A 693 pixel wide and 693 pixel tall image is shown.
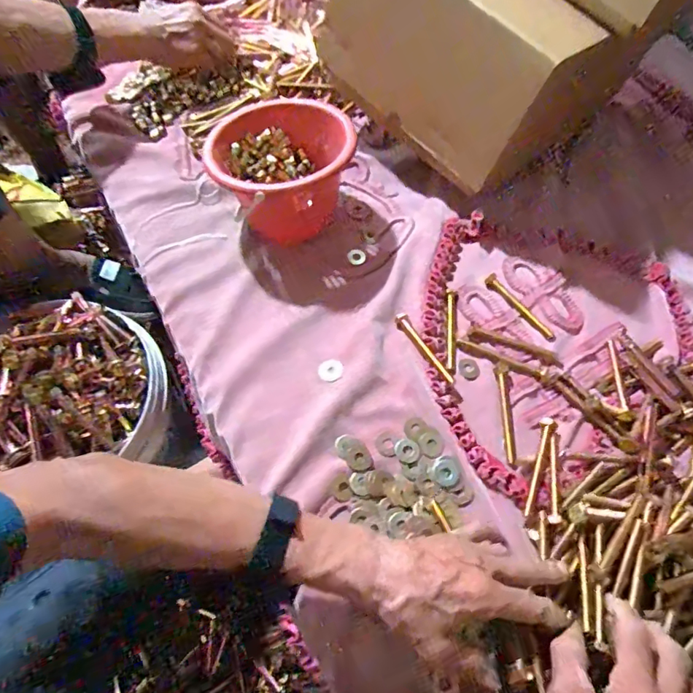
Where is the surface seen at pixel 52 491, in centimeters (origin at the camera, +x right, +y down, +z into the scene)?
(-18.7, 9.2, 30.9)

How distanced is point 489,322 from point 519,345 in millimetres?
43

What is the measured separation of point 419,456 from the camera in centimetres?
50.2

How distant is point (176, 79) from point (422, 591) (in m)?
0.80

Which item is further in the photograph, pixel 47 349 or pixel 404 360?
pixel 47 349

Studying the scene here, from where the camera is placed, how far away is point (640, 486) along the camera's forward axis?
0.48 meters

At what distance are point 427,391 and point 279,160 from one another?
14.24 inches

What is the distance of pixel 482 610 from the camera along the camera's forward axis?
0.36 meters

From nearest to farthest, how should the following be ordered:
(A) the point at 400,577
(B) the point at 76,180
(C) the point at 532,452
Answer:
(A) the point at 400,577 < (C) the point at 532,452 < (B) the point at 76,180

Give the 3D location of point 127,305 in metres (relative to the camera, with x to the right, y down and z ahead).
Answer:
(-0.416, -0.078, 0.926)

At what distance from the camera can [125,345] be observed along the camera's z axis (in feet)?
2.22

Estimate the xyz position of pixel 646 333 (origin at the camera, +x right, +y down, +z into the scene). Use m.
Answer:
(0.357, -0.016, 0.580)

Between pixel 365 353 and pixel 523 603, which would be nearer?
pixel 523 603

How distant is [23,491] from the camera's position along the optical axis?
306mm

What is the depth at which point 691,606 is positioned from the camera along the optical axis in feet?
1.39

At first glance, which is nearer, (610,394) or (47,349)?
(610,394)

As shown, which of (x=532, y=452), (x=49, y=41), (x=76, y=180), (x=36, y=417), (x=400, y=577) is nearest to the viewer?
(x=400, y=577)

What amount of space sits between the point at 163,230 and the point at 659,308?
0.63 meters

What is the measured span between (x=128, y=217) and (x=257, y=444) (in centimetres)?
37.9

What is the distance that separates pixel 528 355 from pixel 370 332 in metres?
0.18

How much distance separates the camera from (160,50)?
2.337ft

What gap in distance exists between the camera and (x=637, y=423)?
0.50 m

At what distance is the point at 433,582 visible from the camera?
36.6 centimetres
